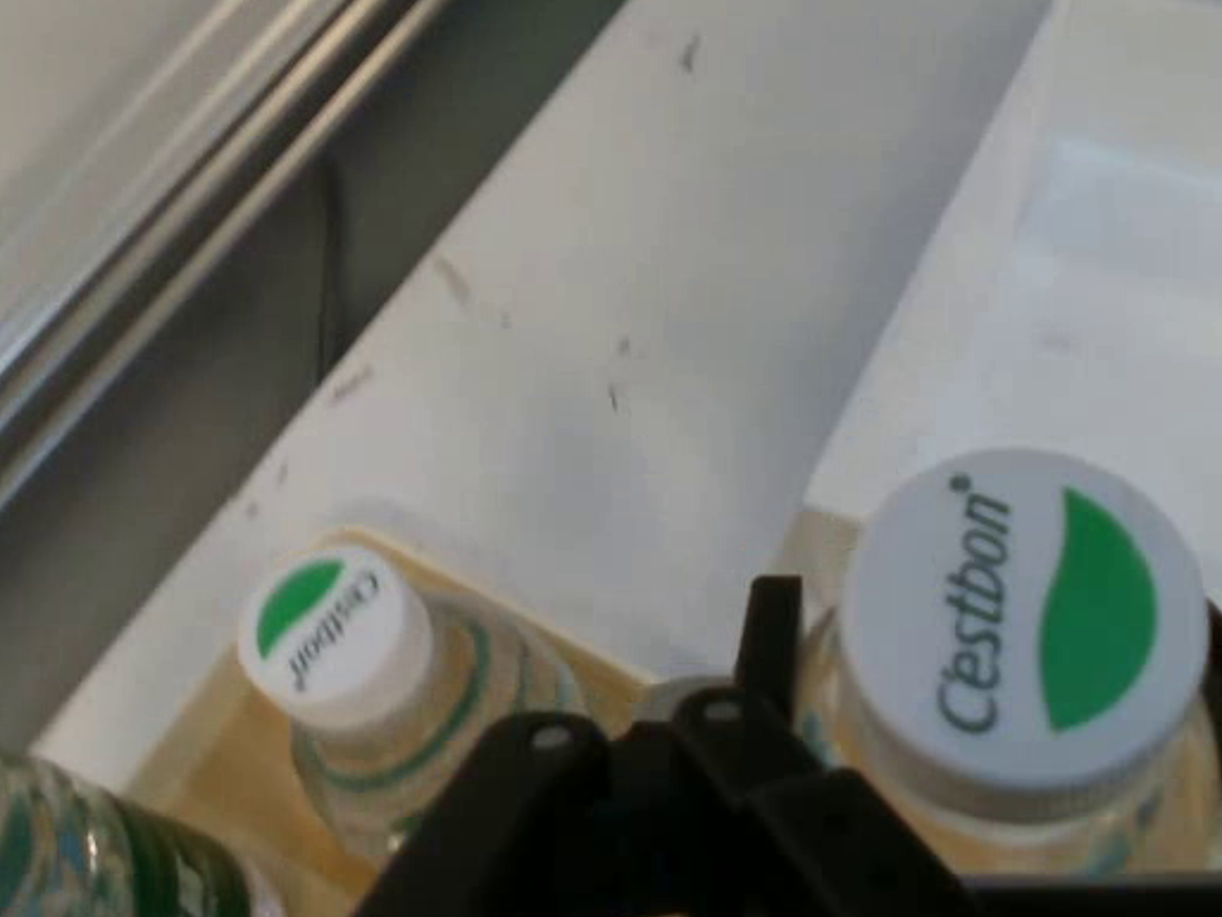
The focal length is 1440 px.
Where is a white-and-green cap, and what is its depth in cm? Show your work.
Position in the image: (1023, 610)
Endpoints: (839, 635), (1206, 635)
Size in pixels = 1206 − 839 = 367 px
True size ≈ 3.6 cm
Distance = focal length × true size / size in pixels = 1440 × 3.6 / 367 = 14.1 cm
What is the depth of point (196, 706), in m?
0.45
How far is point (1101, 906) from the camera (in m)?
0.11
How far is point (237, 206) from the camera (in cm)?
63.7
